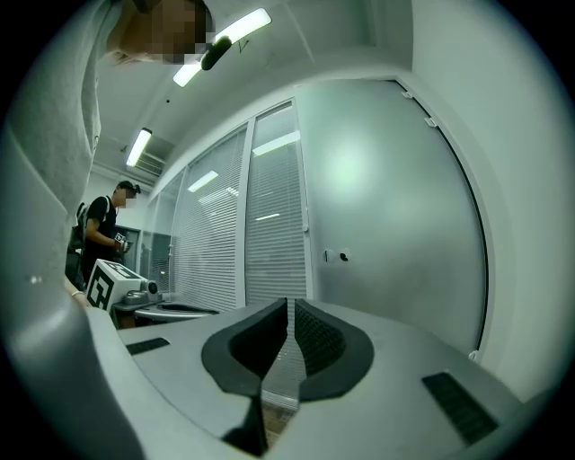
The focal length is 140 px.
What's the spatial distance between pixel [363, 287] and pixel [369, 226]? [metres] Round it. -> 0.23 m or so.
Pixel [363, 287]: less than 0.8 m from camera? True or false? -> True
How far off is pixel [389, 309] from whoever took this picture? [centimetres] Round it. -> Estimated at 40 cm.
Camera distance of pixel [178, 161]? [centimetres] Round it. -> Maybe 182 cm.
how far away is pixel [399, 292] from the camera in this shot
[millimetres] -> About 391 mm from the camera.
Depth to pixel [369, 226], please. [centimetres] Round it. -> It's about 48 cm away.
